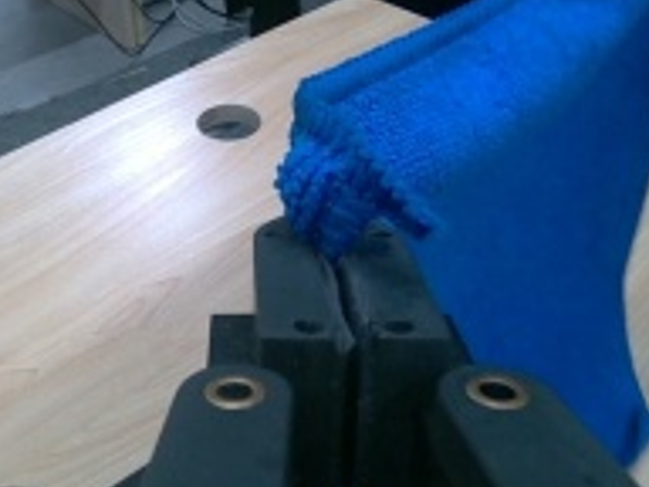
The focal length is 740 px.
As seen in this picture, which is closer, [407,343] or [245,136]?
[407,343]

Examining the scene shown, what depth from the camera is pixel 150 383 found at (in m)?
0.38

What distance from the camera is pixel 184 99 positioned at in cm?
57.7

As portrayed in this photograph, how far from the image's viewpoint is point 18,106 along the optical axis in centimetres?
157.1

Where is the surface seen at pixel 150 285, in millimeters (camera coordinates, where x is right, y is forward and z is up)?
(-104, 428, -25)

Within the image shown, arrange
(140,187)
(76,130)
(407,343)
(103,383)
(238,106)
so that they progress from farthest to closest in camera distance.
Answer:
(238,106) > (76,130) > (140,187) > (103,383) > (407,343)

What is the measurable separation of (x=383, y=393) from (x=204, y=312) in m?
0.34

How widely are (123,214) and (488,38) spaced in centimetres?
37.2

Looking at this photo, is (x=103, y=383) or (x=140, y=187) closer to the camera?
(x=103, y=383)

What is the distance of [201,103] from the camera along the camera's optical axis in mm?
575

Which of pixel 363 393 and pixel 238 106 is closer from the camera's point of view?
pixel 363 393

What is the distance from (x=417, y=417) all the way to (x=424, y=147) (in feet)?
0.16

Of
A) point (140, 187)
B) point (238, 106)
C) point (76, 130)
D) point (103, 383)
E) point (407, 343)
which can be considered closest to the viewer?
point (407, 343)

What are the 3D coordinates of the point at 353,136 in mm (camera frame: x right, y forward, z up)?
(4, 106, 15)

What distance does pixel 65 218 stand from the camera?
468mm

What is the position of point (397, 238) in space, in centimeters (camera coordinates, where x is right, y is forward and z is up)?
(1.1, 11.3, 0.1)

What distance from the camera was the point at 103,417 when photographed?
1.184ft

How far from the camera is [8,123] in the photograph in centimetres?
151.9

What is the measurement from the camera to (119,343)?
1.299 ft

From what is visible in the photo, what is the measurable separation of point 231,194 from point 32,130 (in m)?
1.18

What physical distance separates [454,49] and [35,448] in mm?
300

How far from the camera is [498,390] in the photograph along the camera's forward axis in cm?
7.5

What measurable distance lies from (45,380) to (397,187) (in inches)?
12.59
